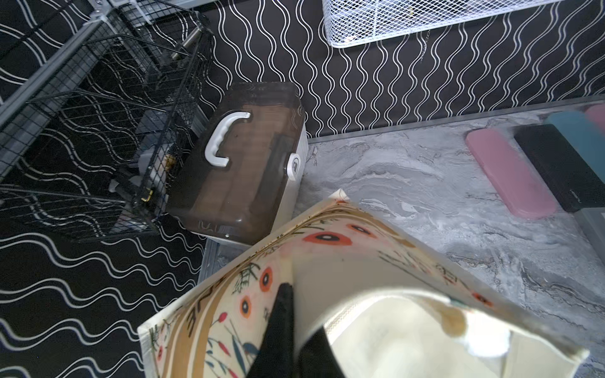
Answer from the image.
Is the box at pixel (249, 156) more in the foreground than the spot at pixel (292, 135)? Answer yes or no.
Yes
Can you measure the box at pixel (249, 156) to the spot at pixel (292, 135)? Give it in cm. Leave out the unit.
11.2
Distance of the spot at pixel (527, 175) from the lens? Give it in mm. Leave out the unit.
470
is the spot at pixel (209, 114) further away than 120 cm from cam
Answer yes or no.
No
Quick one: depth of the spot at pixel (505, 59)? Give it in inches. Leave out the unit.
19.2
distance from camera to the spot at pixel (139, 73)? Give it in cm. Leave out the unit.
41.7
